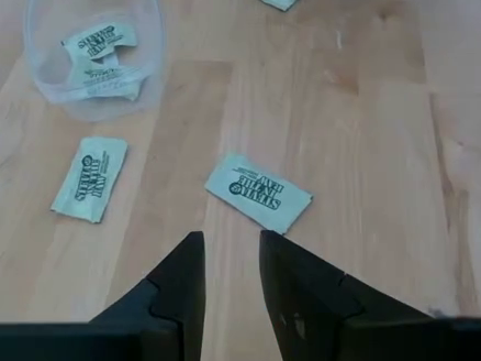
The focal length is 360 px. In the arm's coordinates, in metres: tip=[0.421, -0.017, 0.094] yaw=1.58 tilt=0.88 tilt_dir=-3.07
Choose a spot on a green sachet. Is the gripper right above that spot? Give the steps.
Green sachet: pixel (81, 198)
Spot straight below the gripper: (228, 304)
Gap right in the image: about -0.092 m
Gap up in the image: about 0.067 m
Image right, in the arm's axes = (cos(yaw), sin(yaw)) = (cos(1.58), sin(1.58)) = (-0.009, 1.000)
Image up, in the arm's axes = (-sin(yaw), cos(yaw)) = (-1.000, -0.009)
Move = gap right * image right + gap up * image up = -0.092 * (-0.009, 1.000) + 0.067 * (-1.000, -0.009) = (-0.066, -0.093) m
Target = tip + move = (0.421, -0.017) + (-0.066, -0.093) = (0.355, -0.110) m
Length of the move = sqrt((-0.066)^2 + (-0.093)^2) = 0.114 m
Lined up (within 0.02 m)? 0.114 >= 0.02, so no
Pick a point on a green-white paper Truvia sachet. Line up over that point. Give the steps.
Green-white paper Truvia sachet: pixel (265, 196)
Spot straight below the gripper: (228, 304)
Gap right in the image: about 0.026 m
Gap up in the image: about 0.063 m
Image right, in the arm's axes = (cos(yaw), sin(yaw)) = (cos(1.58), sin(1.58)) = (-0.009, 1.000)
Image up, in the arm's axes = (-sin(yaw), cos(yaw)) = (-1.000, -0.009)
Move = gap right * image right + gap up * image up = 0.026 * (-0.009, 1.000) + 0.063 * (-1.000, -0.009) = (-0.063, 0.025) m
Target = tip + move = (0.421, -0.017) + (-0.063, 0.025) = (0.358, 0.008) m
Length of the move = sqrt((-0.063)^2 + 0.025^2) = 0.068 m
Already lined up (within 0.02 m)? 0.068 >= 0.02, so no
